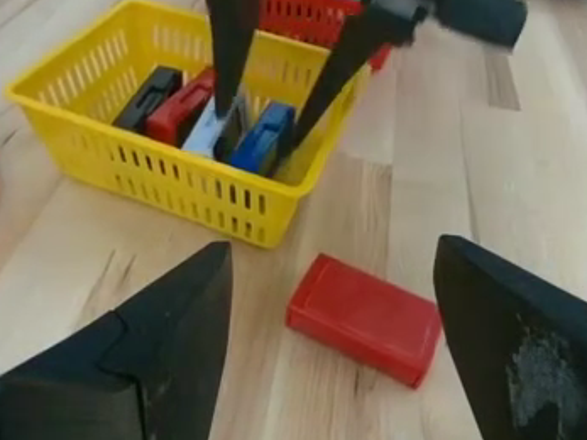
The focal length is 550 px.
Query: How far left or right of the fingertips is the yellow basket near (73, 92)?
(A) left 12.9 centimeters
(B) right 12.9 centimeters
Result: (A) left 12.9 centimeters
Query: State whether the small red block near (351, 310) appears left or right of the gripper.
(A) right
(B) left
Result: (A) right
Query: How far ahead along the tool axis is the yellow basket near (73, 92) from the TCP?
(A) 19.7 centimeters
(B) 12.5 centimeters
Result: (A) 19.7 centimeters
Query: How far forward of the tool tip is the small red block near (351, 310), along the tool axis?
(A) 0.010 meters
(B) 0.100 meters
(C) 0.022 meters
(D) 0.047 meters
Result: (B) 0.100 meters
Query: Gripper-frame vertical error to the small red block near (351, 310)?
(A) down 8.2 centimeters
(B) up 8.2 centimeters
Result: (A) down 8.2 centimeters
